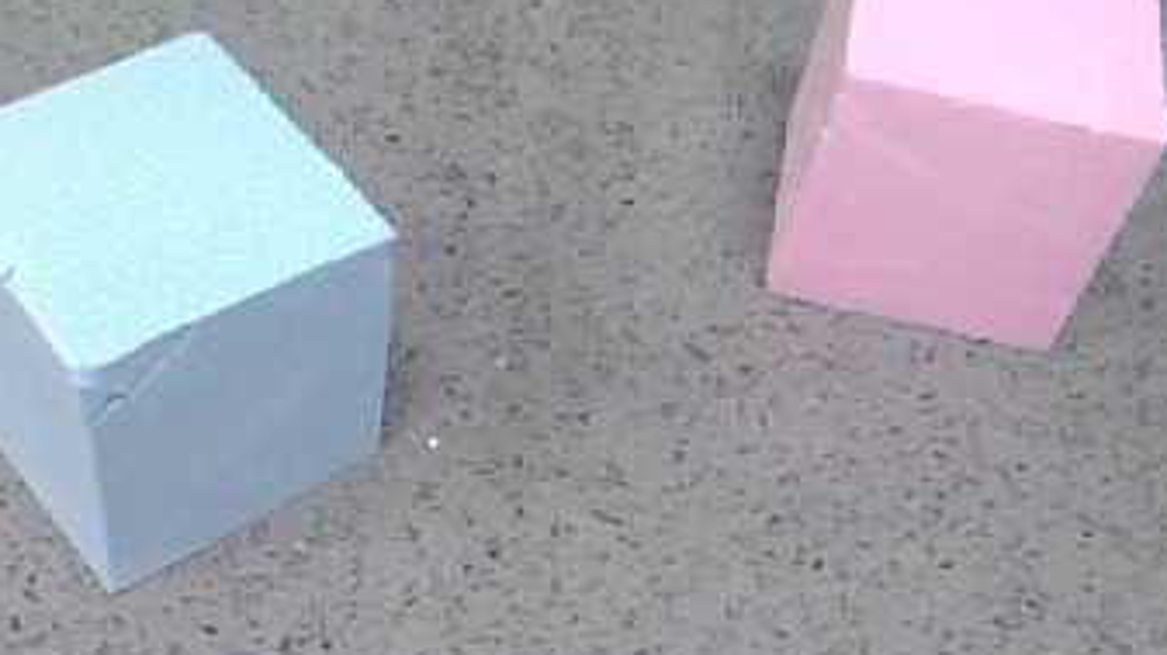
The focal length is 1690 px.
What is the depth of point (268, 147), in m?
0.29
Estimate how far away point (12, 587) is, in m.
0.30
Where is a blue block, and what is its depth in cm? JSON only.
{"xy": [161, 282], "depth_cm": 26.9}
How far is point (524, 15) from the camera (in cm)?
41.3
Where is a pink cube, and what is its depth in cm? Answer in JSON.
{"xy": [985, 119], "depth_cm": 32.2}
